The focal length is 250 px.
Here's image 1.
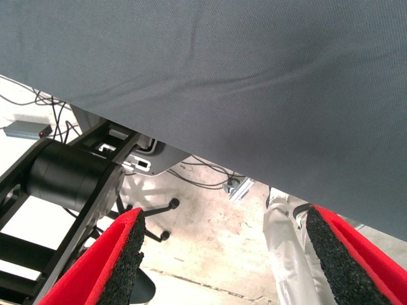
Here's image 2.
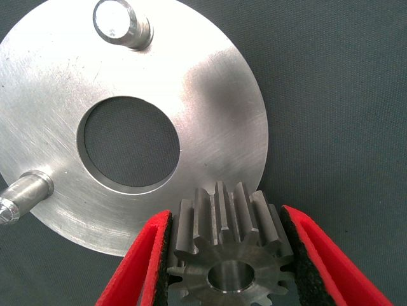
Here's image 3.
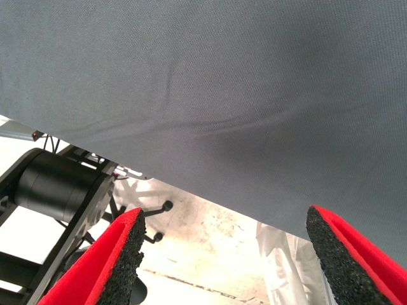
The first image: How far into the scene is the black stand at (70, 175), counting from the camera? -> Around 0.47 m.
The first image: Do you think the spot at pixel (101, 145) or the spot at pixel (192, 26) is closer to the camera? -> The spot at pixel (192, 26) is closest.
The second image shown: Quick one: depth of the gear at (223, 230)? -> Close to 0.07 m.
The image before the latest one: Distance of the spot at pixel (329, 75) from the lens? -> The depth is 0.12 m.
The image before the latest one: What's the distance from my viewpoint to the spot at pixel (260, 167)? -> That's 0.12 m.
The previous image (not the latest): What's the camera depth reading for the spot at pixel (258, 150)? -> Depth: 0.12 m.
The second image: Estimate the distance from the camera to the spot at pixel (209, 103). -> I'd say 0.11 m.
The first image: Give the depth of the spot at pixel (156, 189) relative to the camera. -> Looks like 1.69 m.
